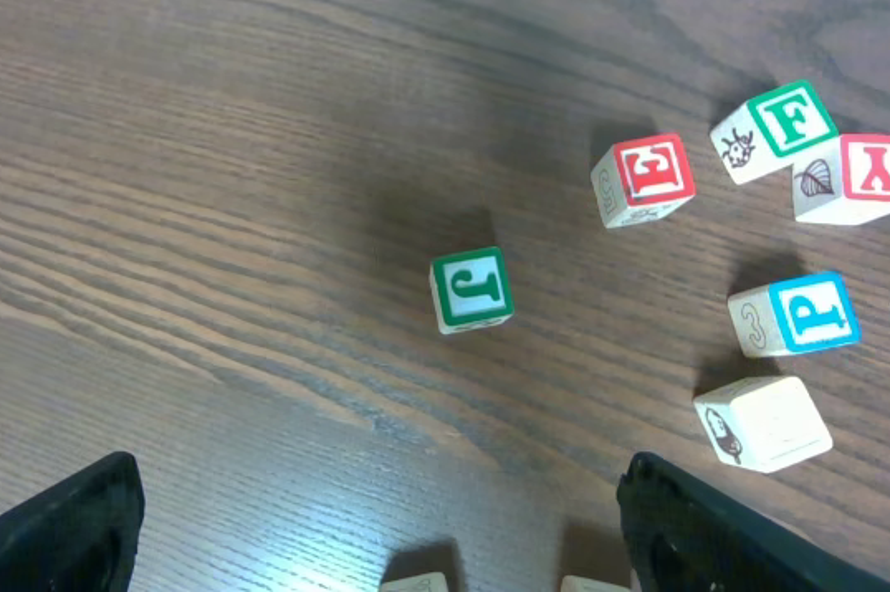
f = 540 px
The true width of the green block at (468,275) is 0.032m.
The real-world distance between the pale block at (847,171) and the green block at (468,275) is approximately 0.167m.
